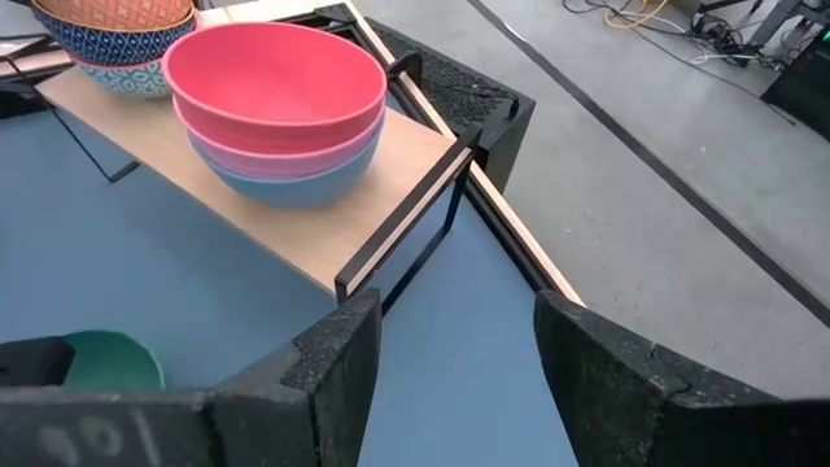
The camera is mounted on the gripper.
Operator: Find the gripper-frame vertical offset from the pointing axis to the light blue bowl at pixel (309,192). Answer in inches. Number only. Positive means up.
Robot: -0.9
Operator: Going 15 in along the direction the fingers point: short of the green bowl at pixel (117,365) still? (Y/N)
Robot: N
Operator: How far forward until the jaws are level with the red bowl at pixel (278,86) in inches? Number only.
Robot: 11.6
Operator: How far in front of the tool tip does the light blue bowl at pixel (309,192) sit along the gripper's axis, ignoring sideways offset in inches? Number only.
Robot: 8.4
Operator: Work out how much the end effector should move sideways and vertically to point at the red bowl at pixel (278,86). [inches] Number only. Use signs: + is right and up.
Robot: [-5.4, +2.0]
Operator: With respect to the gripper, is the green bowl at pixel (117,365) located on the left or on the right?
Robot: left
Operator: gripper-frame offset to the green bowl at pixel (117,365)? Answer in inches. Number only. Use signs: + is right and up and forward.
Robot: [-11.5, -7.5, +8.8]
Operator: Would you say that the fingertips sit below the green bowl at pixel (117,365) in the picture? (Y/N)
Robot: N
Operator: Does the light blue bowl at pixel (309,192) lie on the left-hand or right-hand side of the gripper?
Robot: left
